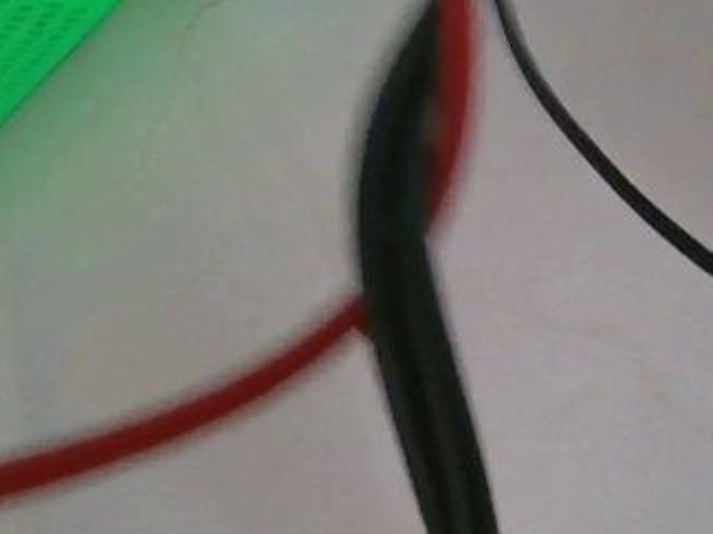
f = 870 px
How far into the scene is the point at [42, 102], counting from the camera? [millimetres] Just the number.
467

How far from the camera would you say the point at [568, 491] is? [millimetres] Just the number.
238

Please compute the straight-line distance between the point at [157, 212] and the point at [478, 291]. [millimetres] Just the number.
180

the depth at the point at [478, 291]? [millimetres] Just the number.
263

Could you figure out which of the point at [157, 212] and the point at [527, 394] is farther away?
point at [157, 212]

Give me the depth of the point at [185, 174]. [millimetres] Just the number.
376

